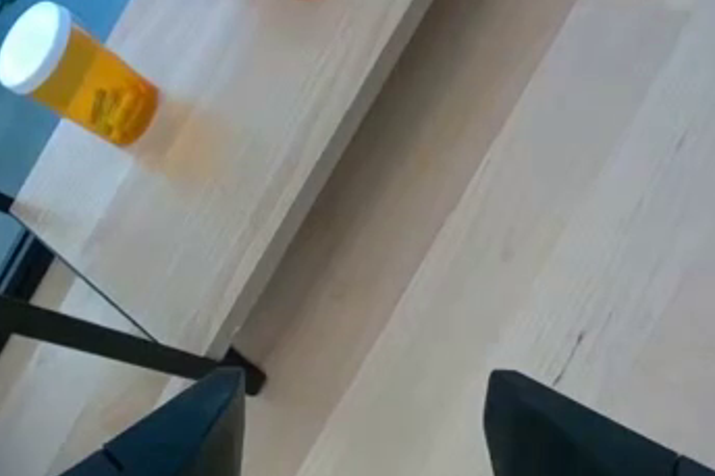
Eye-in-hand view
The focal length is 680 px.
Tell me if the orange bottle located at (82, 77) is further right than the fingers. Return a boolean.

False

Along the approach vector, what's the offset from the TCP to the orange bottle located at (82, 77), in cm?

24.2

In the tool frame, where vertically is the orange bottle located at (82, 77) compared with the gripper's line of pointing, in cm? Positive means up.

4.2

